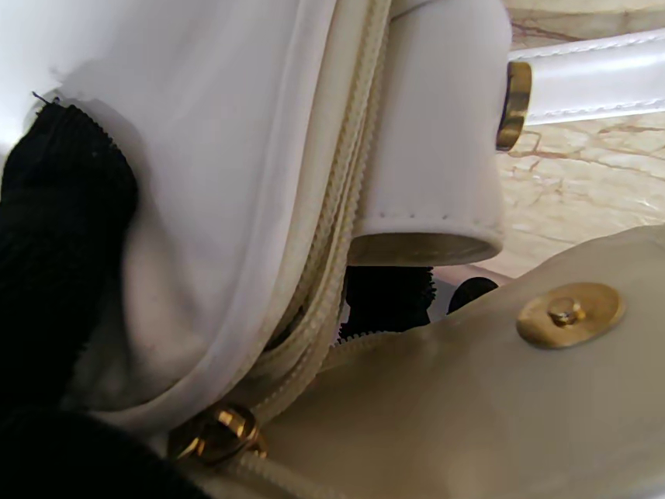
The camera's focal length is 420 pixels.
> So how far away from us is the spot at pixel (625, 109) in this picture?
~14.7 centimeters
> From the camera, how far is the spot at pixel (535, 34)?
~14.0 centimeters
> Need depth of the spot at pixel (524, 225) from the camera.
~32.0 centimeters
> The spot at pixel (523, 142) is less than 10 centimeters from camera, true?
no
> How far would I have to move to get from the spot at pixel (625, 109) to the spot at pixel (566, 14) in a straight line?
~3.9 centimeters
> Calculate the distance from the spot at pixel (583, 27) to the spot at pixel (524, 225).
~20.4 centimeters
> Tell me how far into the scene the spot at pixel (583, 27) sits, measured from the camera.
~13.3 centimeters
